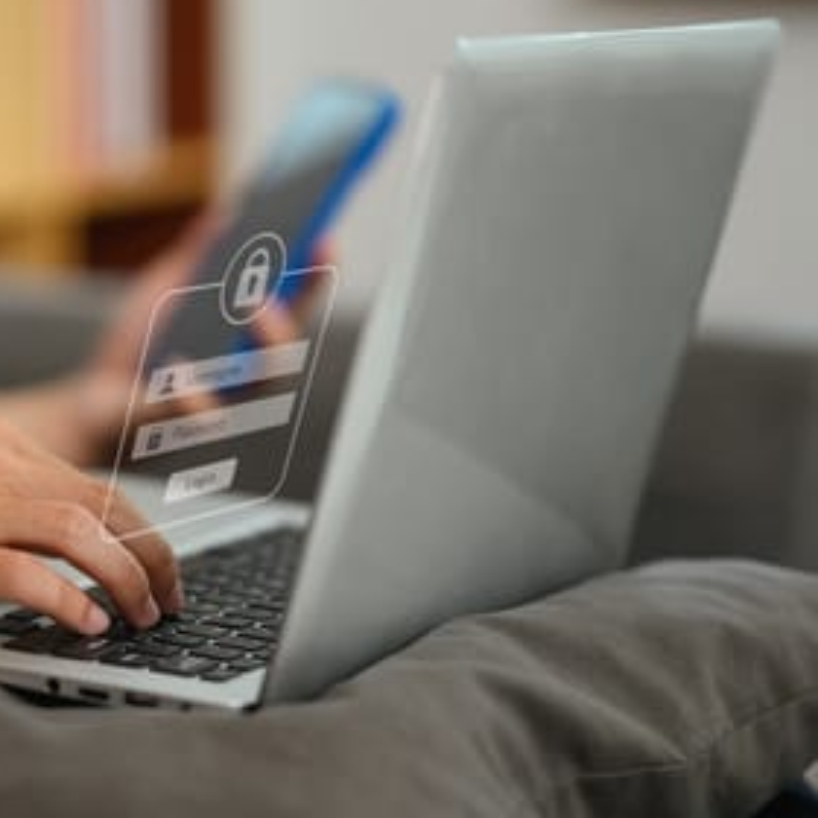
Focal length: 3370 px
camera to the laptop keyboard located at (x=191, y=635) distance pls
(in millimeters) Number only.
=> 1079
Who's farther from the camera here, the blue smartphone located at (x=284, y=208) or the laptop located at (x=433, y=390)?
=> blue smartphone
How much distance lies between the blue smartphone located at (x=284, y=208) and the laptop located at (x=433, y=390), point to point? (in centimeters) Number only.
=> 33.3
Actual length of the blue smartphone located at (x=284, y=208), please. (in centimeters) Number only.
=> 14.9
